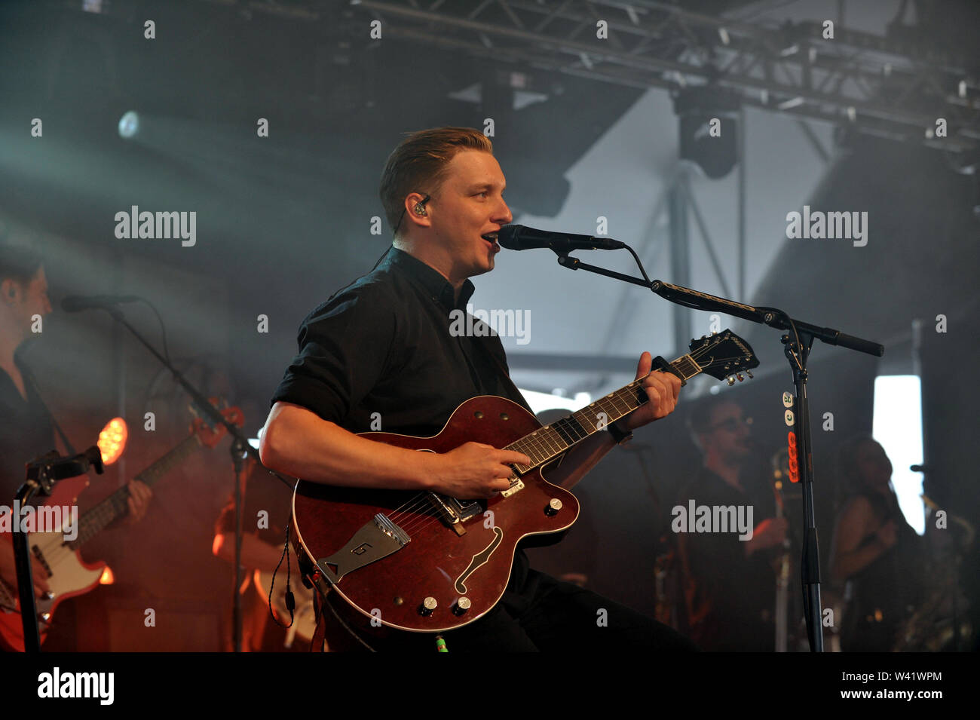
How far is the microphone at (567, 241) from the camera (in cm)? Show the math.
Edges: (497, 234), (626, 247)
True size across the view ≈ 39.7 cm
Size in the image = √((626 - 497)² + (247 - 234)²) = 130 px
Focal length ≈ 810 px
Distance from the camera = focal length · true size / size in the image = 810 · 39.7 / 130 = 247.4 cm
